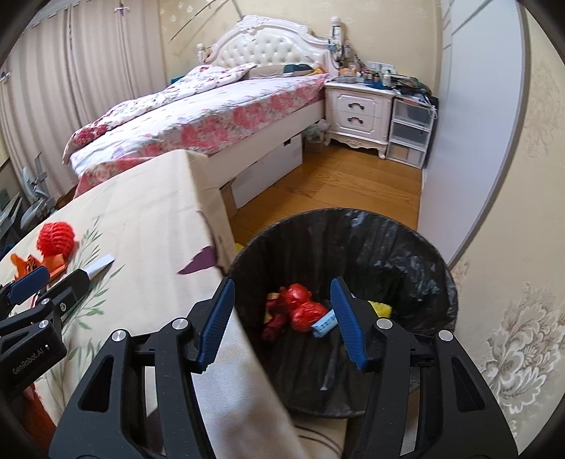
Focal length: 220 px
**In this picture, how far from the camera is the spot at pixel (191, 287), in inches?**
6.1 in.

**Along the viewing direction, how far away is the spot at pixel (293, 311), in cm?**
28.1 cm.

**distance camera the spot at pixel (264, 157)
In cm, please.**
119.9 cm.

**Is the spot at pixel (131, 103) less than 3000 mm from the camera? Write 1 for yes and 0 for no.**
1

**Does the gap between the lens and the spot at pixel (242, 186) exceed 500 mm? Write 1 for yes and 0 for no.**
1

